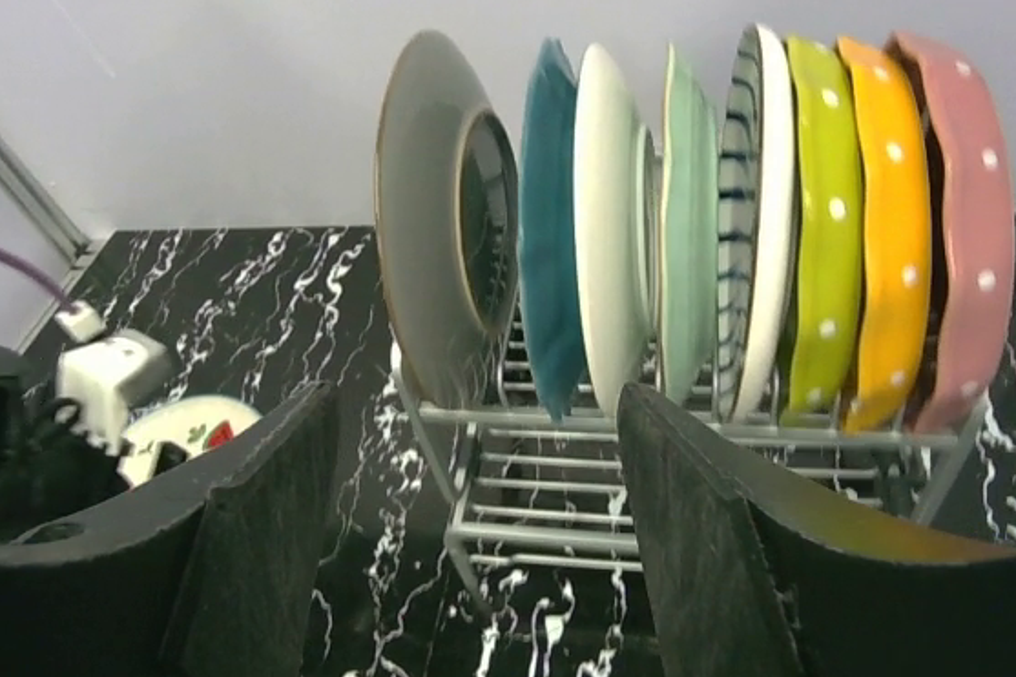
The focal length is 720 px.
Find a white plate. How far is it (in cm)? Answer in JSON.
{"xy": [756, 176], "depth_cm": 28.9}
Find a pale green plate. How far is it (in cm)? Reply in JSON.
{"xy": [686, 327], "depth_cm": 30.8}
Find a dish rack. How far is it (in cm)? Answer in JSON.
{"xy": [528, 482], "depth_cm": 60.0}
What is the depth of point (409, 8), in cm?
65.8
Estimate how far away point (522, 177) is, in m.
0.308
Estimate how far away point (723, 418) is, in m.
0.358
